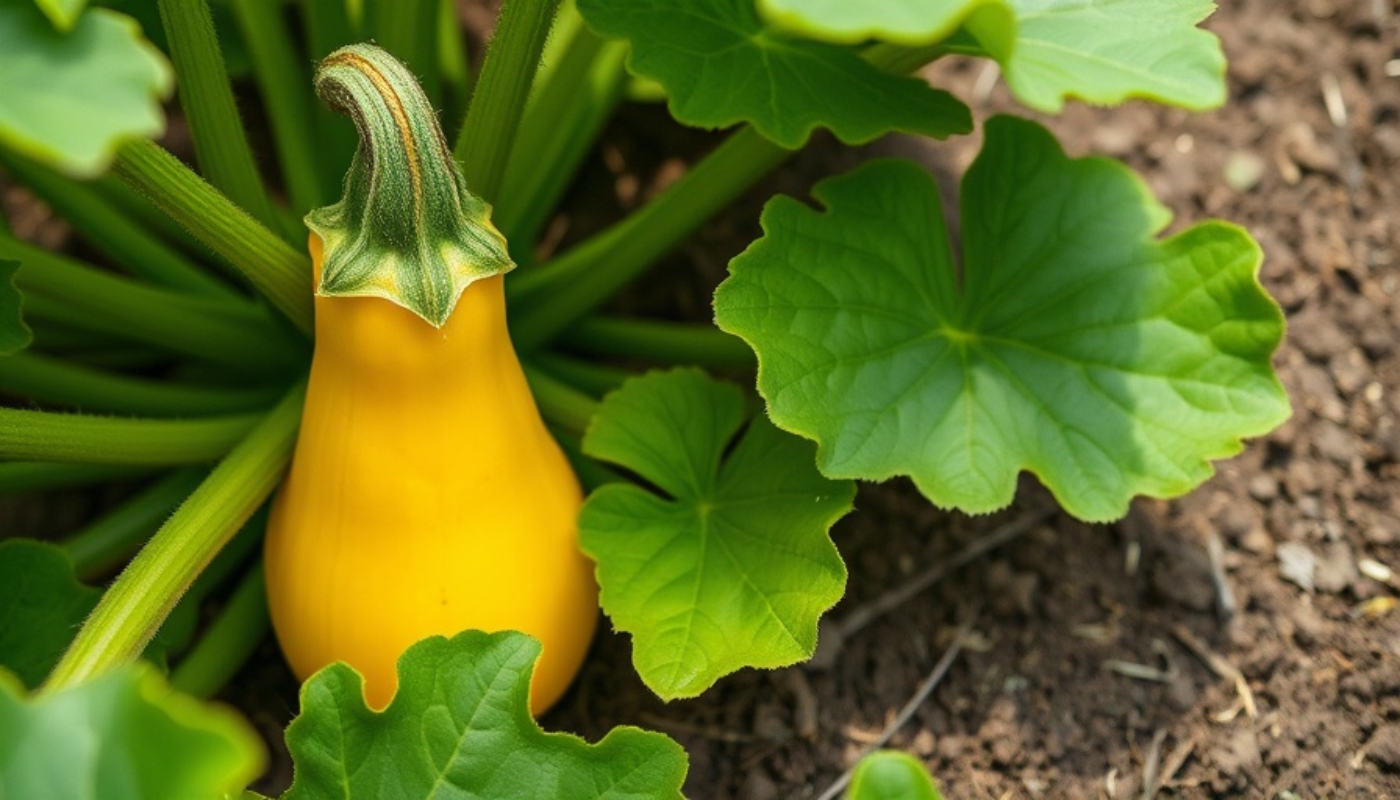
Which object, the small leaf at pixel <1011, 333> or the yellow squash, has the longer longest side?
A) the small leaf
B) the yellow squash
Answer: B) the yellow squash
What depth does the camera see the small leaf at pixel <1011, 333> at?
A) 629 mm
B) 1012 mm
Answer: A) 629 mm
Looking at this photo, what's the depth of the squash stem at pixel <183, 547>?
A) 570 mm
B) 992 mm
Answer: A) 570 mm
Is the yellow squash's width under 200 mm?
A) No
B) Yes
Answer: B) Yes
